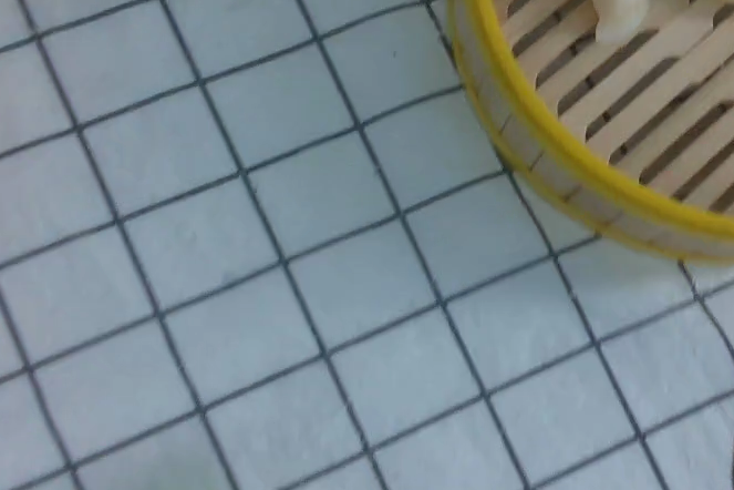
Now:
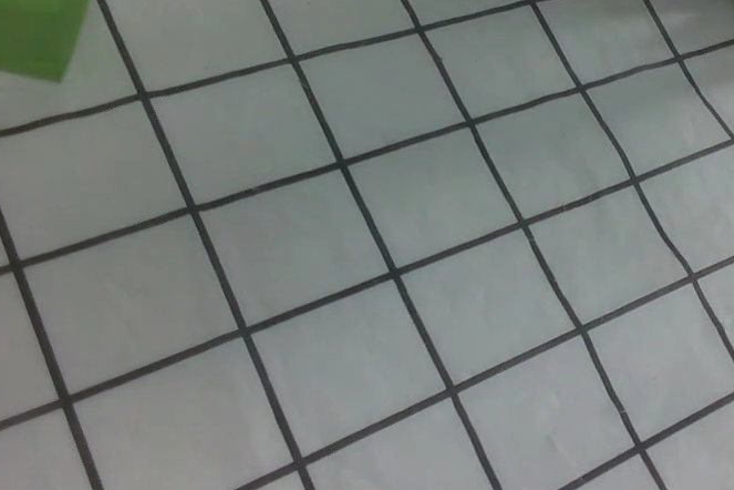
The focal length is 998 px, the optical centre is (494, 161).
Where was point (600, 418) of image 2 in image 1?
out of view
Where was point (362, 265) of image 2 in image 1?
out of view
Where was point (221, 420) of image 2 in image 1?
out of view
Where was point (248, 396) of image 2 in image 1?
out of view
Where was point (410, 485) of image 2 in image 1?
out of view
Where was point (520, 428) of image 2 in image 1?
out of view
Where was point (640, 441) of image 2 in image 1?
out of view
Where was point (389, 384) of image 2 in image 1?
out of view
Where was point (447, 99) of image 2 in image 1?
out of view
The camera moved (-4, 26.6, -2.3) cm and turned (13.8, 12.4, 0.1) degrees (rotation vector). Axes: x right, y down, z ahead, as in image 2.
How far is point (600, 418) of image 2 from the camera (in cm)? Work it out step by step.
Same point in image 1: out of view, so can't triangulate
Estimated depth ~ 30.9 cm
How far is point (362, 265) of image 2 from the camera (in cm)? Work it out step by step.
Same point in image 1: out of view, so can't triangulate
Estimated depth ~ 30.6 cm
